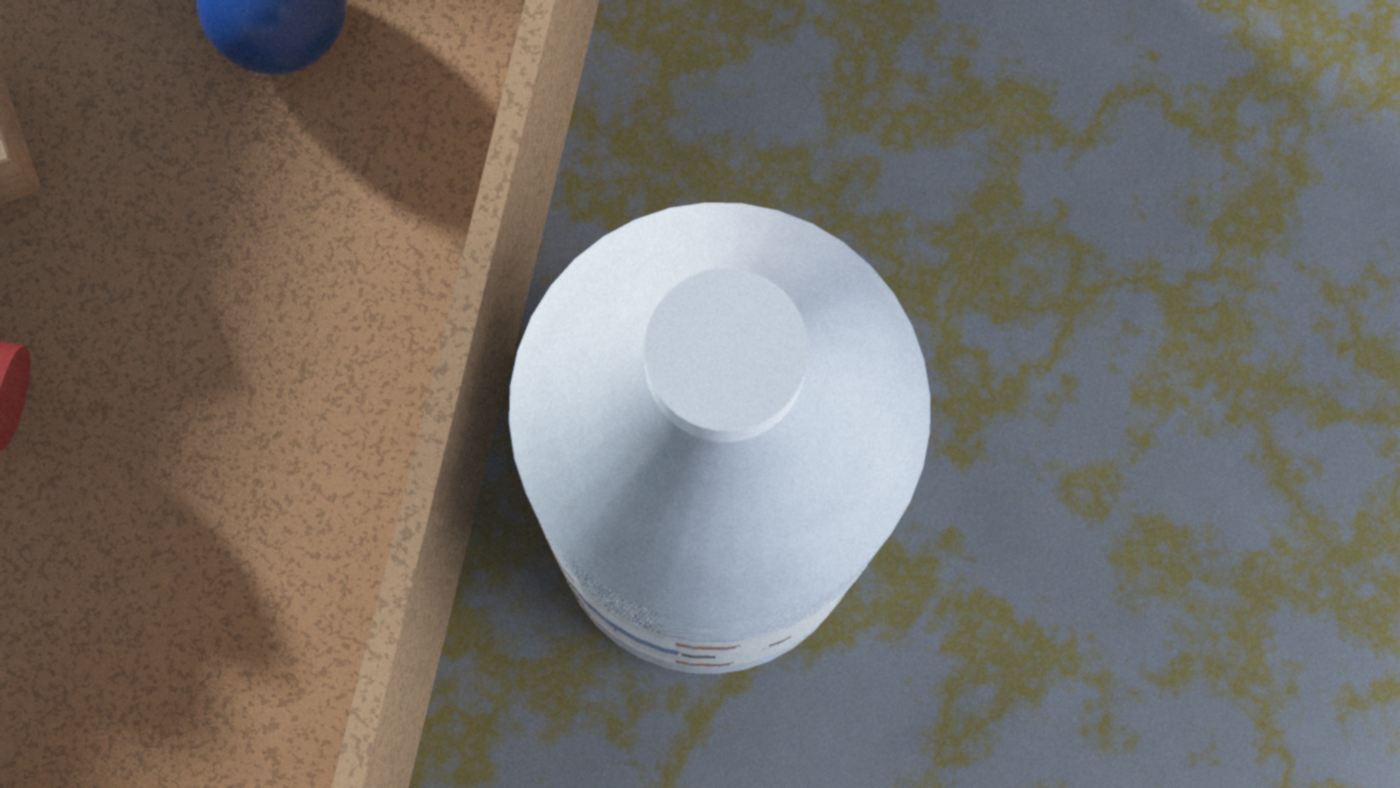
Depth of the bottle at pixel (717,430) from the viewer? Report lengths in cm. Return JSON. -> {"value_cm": 52.6}
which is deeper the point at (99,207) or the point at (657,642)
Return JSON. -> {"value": "point at (99,207)"}
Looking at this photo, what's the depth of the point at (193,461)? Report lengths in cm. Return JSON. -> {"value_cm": 83.4}
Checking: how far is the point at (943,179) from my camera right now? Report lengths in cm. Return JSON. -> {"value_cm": 85.0}
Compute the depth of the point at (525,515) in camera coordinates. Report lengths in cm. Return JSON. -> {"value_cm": 83.5}
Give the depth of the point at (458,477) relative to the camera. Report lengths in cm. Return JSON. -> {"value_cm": 76.6}
